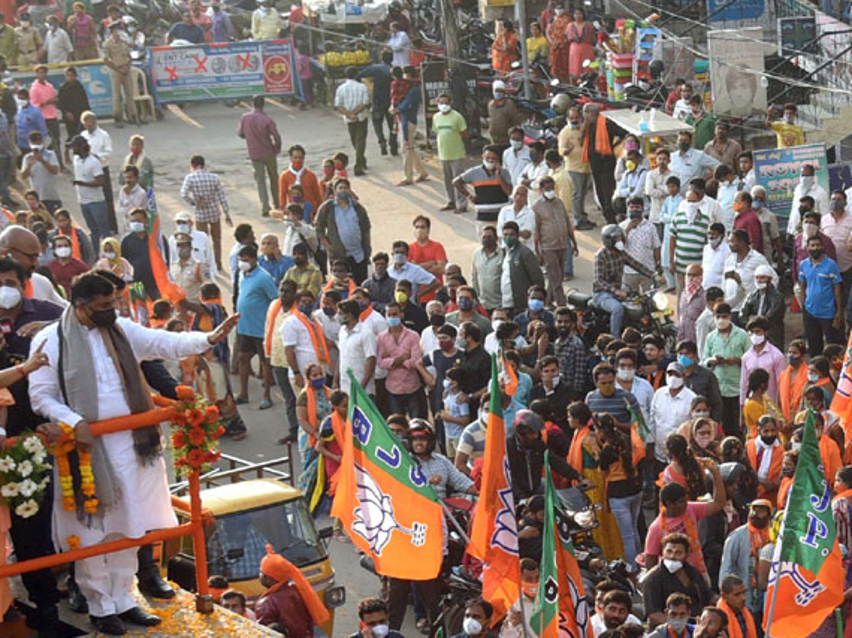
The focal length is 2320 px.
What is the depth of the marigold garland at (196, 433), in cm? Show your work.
Edge pixels: (196, 396), (195, 477)
Actual size: about 32.1 cm
Apparent size = sqrt((196 - 195)^2 + (477 - 396)^2) = 81 px
Depth = focal length * actual size / apparent size = 2320 * 32.1 / 81 = 919.4 cm
